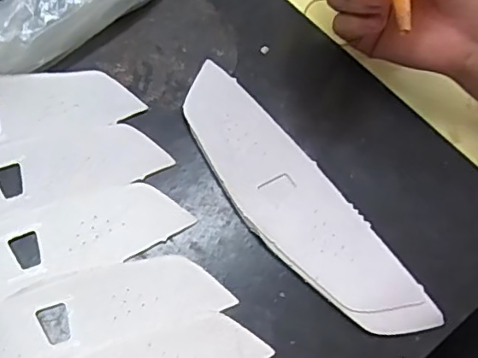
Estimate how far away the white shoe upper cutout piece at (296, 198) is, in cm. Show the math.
Edge pixels: (187, 93), (412, 334)
Physical size ≈ 21.0 cm
Apparent size = sqrt((412 - 187)^2 + (334 - 93)^2) = 330 px
Focal length ≈ 520 px
Distance = focal length * physical size / apparent size = 520 * 21.0 / 330 = 33.1 cm
